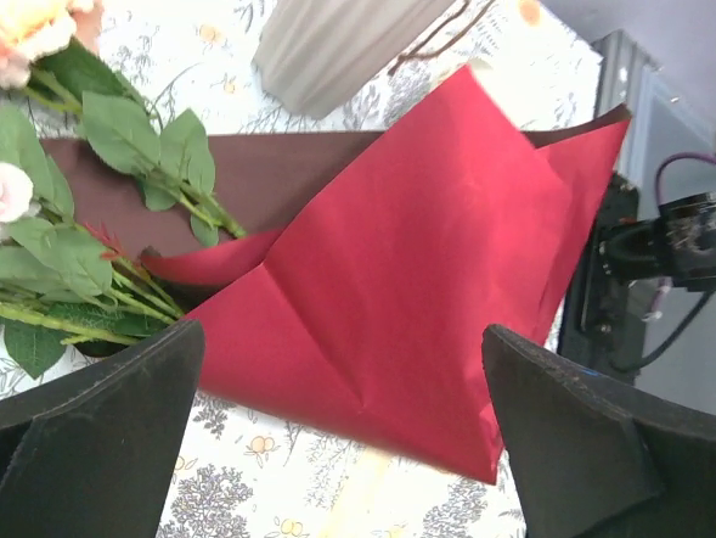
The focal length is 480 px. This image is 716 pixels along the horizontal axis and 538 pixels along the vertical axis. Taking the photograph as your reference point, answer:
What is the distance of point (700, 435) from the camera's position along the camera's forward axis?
0.06 meters

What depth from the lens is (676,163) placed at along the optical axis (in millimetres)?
643

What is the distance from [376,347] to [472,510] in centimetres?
18.8

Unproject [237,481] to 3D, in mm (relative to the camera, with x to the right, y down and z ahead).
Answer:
(-79, 140, 310)

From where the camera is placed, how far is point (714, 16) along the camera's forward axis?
55.5 centimetres

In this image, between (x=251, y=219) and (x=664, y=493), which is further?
(x=251, y=219)

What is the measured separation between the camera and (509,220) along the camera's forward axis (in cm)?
39.8

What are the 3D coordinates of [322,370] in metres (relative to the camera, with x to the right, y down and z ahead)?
(-0.021, 0.062, 0.289)

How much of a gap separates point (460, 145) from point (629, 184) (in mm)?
309

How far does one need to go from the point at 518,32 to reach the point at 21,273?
0.52 meters

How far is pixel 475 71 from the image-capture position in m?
0.47

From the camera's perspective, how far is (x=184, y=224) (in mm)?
315

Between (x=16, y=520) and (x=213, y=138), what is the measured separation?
0.30m

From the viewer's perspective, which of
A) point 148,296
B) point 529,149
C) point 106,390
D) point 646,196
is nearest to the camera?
point 106,390

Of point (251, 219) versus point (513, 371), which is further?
point (251, 219)

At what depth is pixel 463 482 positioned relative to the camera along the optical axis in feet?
1.31

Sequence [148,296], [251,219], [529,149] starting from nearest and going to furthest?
1. [148,296]
2. [251,219]
3. [529,149]

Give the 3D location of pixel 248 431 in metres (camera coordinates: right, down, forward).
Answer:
(-0.074, 0.110, 0.318)

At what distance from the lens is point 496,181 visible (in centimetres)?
39.0

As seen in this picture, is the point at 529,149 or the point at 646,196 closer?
the point at 529,149

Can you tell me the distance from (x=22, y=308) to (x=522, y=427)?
231mm

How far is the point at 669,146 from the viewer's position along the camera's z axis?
637 mm

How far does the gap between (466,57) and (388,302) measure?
27.8 centimetres
